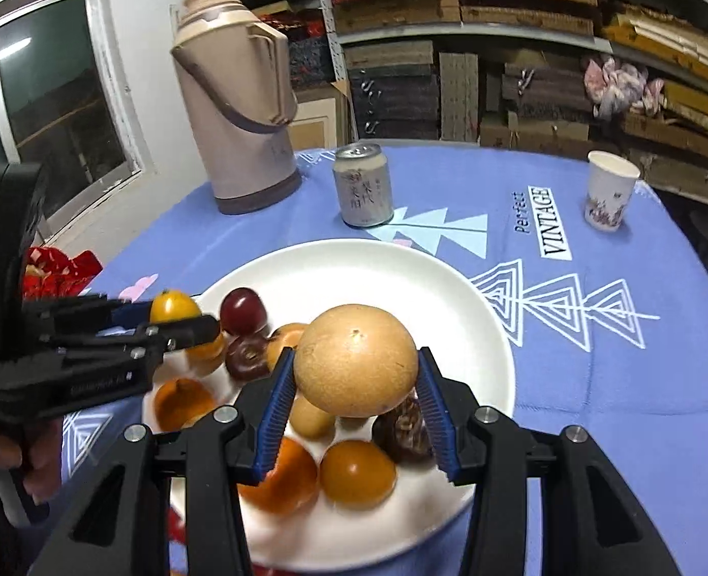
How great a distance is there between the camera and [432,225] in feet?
1.147

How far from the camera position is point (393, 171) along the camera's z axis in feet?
1.561

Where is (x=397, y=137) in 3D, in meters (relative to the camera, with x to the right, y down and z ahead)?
(0.196, -0.674, 1.275)

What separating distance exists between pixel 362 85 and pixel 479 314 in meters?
1.315

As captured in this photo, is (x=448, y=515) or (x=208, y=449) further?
(x=448, y=515)

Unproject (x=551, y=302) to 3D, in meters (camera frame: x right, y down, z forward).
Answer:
(0.172, 0.014, 0.233)

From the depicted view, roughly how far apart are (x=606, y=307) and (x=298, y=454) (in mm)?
272

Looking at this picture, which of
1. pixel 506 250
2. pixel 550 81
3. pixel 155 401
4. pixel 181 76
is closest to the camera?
pixel 155 401

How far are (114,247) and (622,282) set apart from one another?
5.114ft

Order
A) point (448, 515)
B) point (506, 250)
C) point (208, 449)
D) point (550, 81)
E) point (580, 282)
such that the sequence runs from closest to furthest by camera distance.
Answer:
point (208, 449) < point (448, 515) < point (580, 282) < point (506, 250) < point (550, 81)

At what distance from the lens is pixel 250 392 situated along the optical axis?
90mm

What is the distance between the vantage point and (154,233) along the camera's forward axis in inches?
18.43

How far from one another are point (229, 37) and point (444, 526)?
548 millimetres

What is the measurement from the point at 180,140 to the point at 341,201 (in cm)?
132.5

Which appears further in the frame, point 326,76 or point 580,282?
point 326,76

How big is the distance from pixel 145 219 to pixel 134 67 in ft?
2.375

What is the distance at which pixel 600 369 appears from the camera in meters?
0.175

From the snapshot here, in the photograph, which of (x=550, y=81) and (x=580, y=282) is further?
(x=550, y=81)

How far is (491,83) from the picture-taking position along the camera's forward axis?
0.987 meters

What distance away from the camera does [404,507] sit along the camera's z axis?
0.442 feet

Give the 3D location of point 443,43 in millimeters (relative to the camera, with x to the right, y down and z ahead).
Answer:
(361, -974, 928)

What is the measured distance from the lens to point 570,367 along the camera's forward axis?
0.185 m

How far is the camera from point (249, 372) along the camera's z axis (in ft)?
0.668
